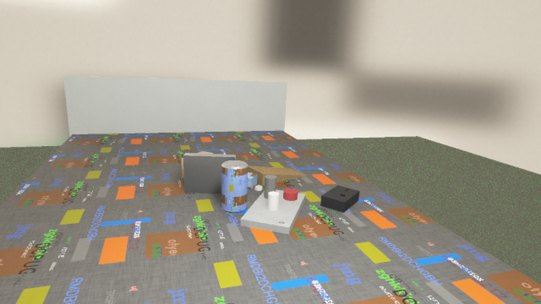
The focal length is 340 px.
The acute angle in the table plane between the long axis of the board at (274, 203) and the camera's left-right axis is 74 deg.
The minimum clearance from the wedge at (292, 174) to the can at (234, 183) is 15.4 cm.
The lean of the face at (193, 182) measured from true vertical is 0 deg.
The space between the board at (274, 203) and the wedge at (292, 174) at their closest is 6.4 cm.
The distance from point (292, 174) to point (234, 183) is 33.9 cm.
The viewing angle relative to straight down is 75 deg.
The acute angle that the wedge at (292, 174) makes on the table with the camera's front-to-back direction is 52 deg.
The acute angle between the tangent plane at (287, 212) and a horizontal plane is 0 deg.
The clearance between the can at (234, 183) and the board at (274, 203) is 1.6 cm.
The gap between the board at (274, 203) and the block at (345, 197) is 4.6 cm.
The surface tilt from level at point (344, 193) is 0 deg.
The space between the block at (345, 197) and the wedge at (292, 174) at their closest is 17.1 cm.
